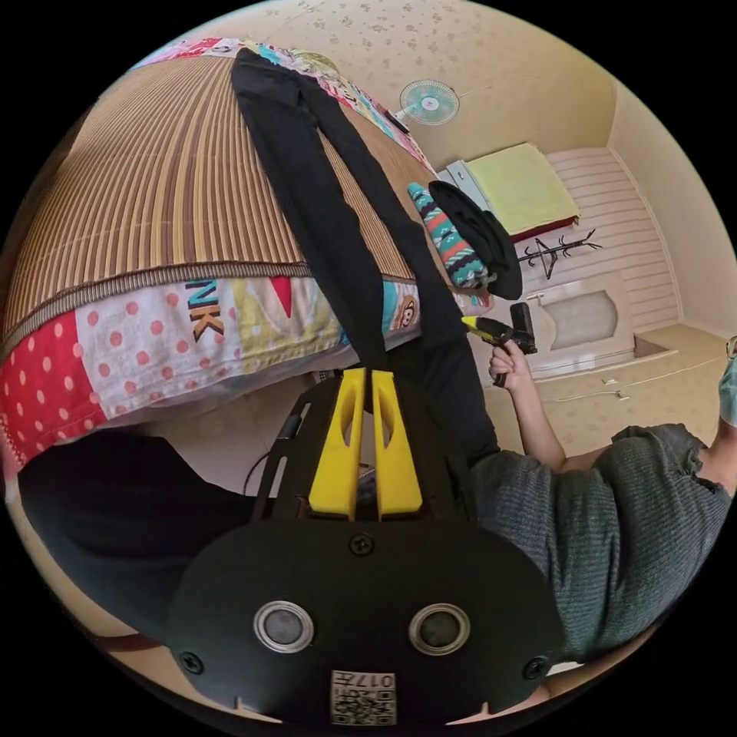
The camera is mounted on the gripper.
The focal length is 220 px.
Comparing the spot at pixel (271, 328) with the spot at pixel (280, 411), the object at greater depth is the spot at pixel (280, 411).
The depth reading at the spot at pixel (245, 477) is 69 cm.
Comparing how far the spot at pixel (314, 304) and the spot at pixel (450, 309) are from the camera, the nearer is the spot at pixel (314, 304).
